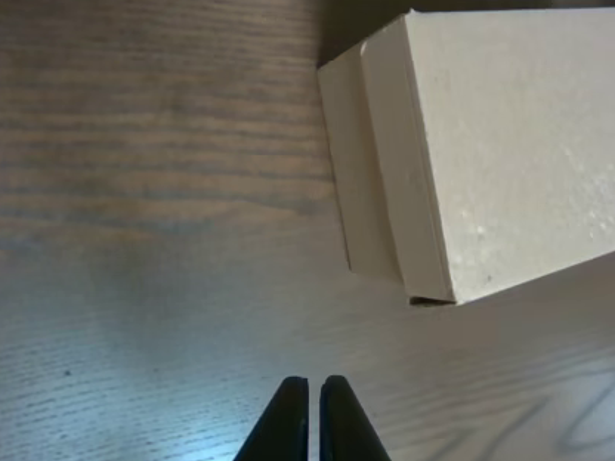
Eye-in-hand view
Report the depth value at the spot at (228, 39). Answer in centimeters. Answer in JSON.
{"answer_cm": 28.4}

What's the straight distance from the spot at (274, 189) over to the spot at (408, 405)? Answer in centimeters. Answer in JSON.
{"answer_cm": 18.3}

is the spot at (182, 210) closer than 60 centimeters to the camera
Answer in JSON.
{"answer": true}

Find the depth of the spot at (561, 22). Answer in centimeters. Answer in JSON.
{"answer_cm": 25.2}

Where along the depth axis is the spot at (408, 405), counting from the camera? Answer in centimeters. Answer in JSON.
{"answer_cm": 34.2}

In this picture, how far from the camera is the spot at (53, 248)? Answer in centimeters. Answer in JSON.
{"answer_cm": 25.2}

